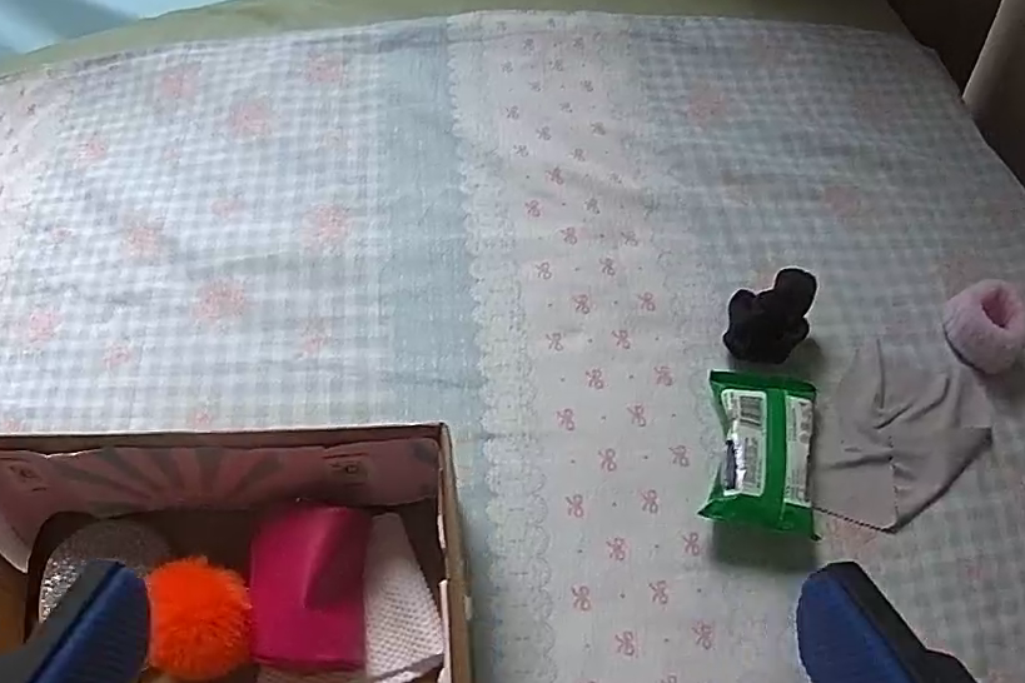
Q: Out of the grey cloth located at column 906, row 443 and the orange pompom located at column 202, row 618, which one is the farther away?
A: That would be the grey cloth.
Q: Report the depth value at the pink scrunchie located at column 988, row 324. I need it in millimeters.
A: It's roughly 440 mm from the lens.
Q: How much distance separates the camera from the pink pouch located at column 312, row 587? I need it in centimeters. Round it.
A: I'd estimate 39 cm.
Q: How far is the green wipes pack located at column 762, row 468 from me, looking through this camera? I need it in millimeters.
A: I'd estimate 419 mm.
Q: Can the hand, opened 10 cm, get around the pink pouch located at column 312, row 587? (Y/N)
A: Y
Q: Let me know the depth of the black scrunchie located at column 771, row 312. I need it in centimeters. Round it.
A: Looks like 46 cm.
